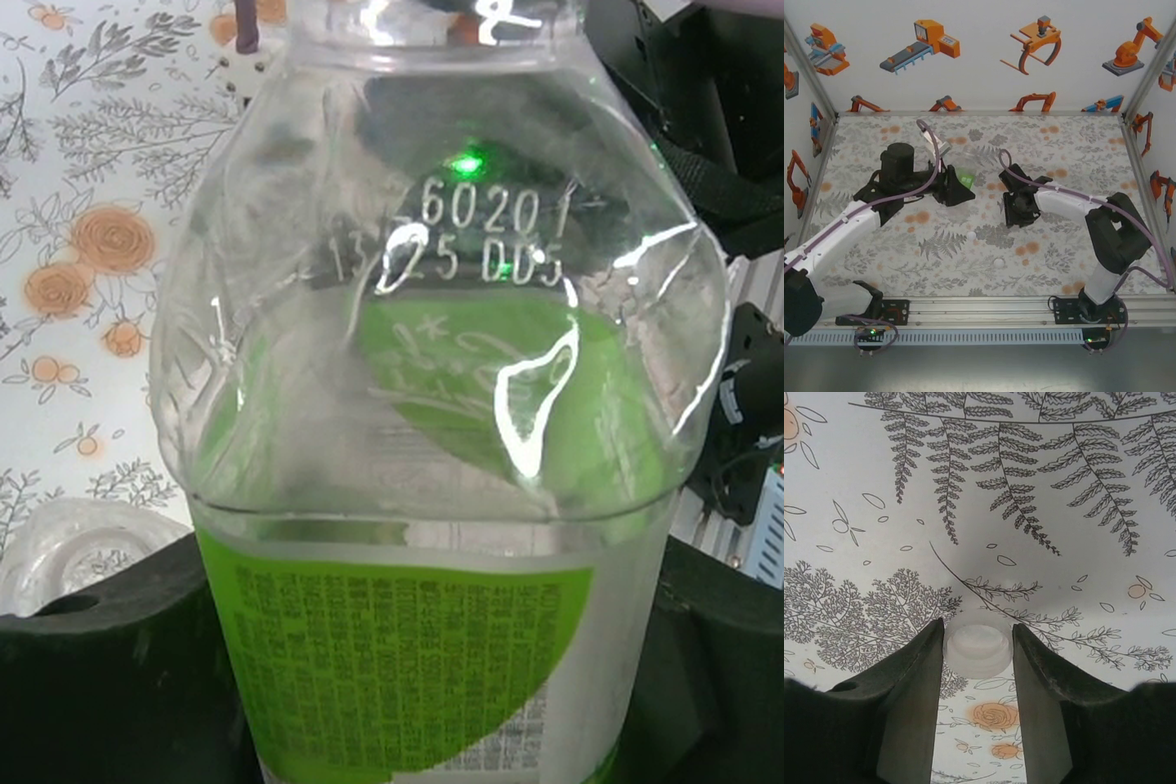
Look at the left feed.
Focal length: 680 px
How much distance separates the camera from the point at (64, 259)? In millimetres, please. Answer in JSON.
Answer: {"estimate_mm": 353}
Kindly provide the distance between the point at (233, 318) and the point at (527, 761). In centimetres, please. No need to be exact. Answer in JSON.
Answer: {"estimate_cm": 5}
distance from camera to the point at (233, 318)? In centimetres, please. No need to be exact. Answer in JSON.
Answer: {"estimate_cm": 6}
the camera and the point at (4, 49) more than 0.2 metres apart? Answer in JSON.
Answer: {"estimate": true}
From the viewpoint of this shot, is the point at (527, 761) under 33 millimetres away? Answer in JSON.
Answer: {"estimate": false}
